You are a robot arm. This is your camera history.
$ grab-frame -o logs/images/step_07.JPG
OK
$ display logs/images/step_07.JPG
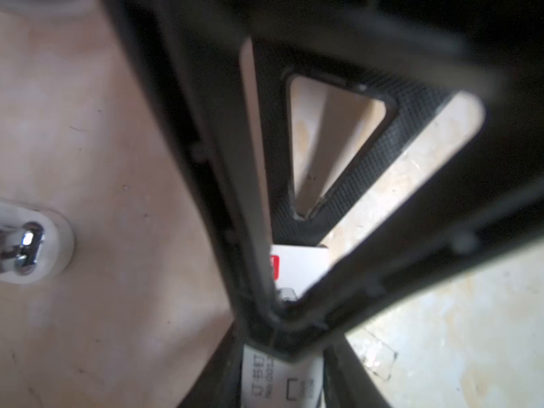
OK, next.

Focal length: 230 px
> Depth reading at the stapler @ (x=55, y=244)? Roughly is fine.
97 mm
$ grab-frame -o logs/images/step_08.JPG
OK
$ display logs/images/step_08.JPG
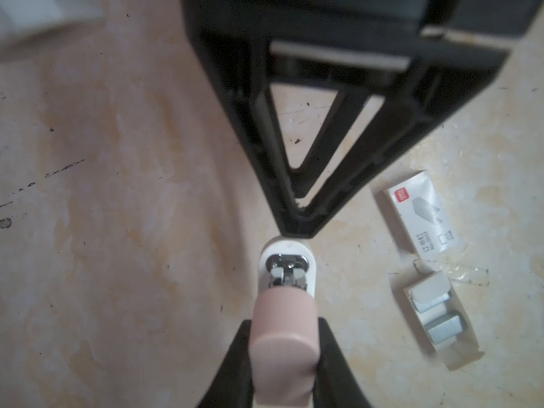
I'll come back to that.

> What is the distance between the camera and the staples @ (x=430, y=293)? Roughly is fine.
162 mm
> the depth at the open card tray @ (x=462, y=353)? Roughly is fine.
163 mm
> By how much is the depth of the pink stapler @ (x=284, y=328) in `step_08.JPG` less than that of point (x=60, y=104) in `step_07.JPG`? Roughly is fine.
41 mm
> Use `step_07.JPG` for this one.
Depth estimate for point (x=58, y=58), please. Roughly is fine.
108 mm
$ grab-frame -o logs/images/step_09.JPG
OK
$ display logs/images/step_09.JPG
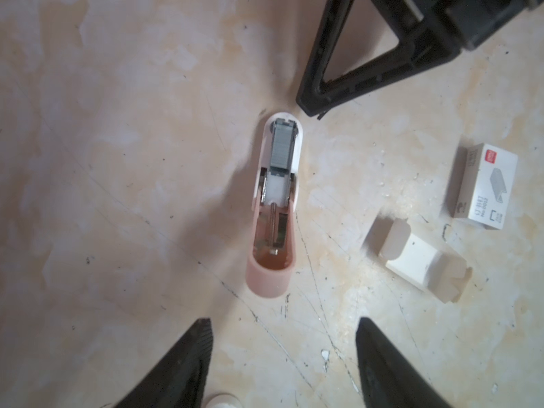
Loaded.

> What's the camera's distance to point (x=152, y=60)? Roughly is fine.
161 mm
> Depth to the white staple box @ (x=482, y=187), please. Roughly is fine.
159 mm
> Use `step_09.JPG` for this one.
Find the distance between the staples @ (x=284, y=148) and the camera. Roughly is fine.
149 mm
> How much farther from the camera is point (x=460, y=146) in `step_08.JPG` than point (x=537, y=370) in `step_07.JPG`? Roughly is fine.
73 mm
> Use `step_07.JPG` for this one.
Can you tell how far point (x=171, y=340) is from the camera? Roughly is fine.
101 mm
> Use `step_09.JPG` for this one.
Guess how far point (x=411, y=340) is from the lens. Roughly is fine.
172 mm
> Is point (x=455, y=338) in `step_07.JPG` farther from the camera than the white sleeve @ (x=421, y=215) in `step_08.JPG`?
no
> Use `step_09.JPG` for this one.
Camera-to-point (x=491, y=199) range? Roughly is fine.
159 mm
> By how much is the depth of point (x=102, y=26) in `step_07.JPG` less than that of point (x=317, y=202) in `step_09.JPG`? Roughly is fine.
59 mm
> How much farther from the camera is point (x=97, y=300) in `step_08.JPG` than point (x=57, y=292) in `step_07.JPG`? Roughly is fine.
114 mm
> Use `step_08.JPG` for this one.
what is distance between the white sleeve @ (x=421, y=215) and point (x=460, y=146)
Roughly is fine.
63 mm
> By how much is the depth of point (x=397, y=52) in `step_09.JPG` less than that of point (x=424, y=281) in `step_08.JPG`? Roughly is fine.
55 mm
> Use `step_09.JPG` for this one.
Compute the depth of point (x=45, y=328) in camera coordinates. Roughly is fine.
156 mm
